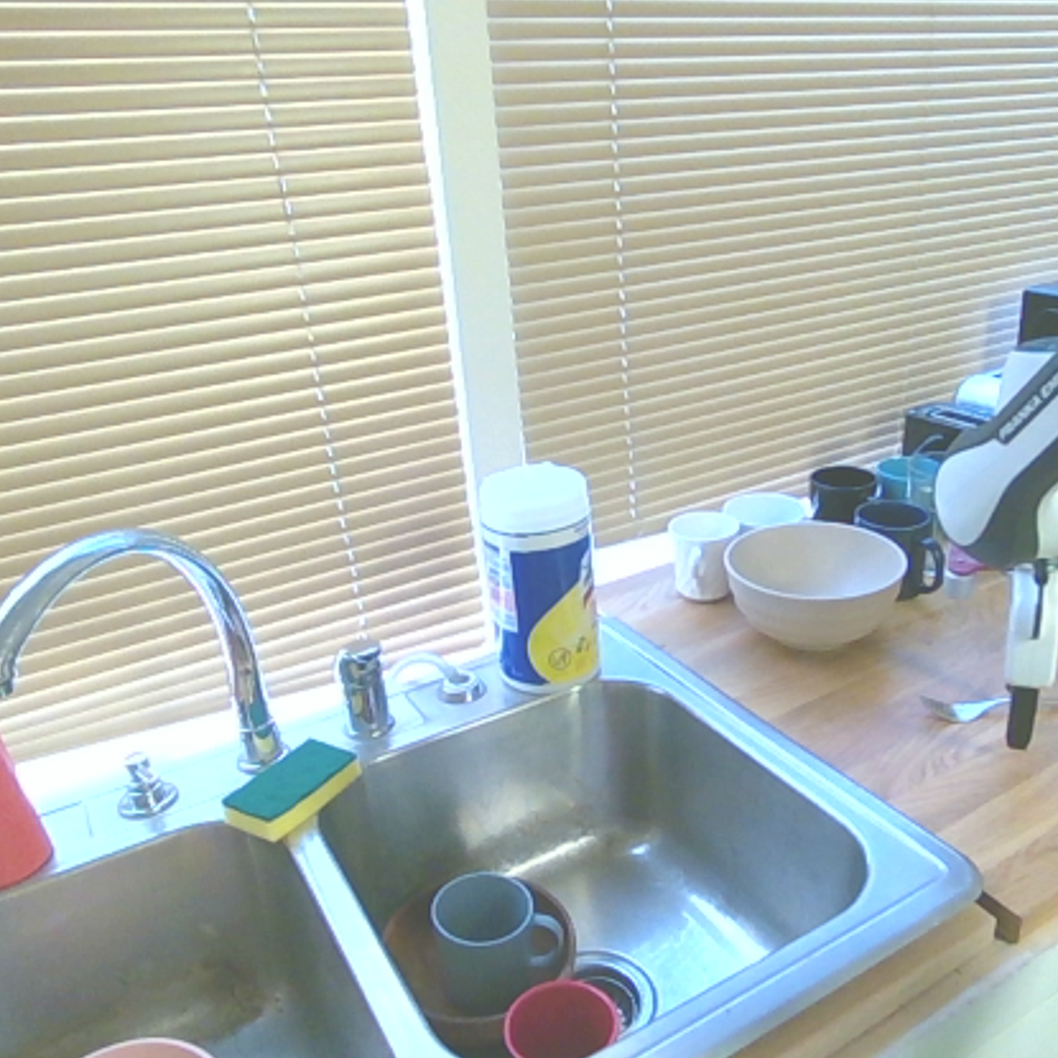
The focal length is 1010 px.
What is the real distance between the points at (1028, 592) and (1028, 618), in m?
0.022
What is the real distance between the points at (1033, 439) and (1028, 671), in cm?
24.0
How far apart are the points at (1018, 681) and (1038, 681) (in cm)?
1.5
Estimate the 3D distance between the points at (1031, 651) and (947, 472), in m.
0.176
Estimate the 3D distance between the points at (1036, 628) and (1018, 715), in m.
0.126
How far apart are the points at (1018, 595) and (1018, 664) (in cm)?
5.3
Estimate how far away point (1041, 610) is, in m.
0.749
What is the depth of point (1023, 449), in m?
0.624
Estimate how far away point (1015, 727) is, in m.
0.857
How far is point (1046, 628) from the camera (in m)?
0.761
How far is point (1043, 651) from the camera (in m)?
0.767
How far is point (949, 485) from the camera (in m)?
0.692
